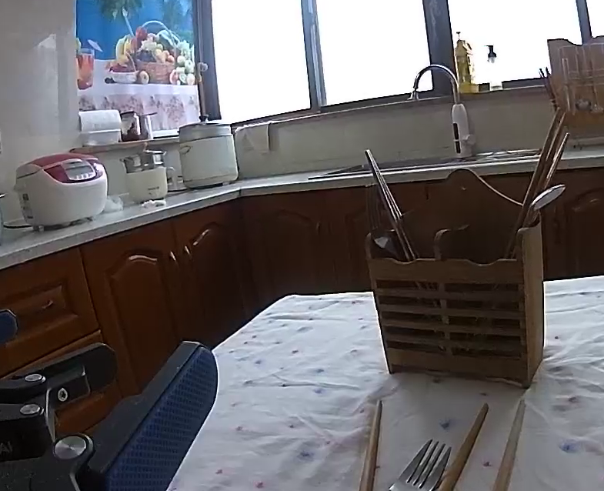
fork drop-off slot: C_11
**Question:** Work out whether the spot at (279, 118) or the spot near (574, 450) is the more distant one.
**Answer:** spot at (279, 118)

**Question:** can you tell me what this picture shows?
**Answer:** it shows a kitchen with a cloth-covered table holding a wooden utensil holder, a fork and some wooden sticks, with a robot gripper at the lower left and a counter with appliances behind.

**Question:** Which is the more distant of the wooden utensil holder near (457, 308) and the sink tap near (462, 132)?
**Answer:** sink tap

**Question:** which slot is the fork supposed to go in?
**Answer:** the fork should go in slot C_11.

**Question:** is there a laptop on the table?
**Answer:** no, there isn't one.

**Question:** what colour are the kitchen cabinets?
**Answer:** the cabinets are a reddish brown.

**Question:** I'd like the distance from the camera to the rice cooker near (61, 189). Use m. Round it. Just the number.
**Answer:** 1.3

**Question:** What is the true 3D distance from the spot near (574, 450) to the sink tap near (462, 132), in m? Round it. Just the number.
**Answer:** 1.6

